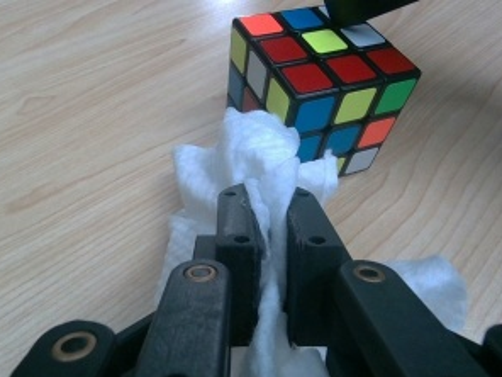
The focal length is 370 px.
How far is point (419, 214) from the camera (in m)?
0.17
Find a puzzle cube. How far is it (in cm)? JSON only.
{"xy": [317, 72], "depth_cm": 13.5}
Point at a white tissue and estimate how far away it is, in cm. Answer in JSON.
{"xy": [280, 376], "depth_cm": 8.1}
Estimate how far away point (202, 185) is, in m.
0.12
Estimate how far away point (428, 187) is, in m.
0.18
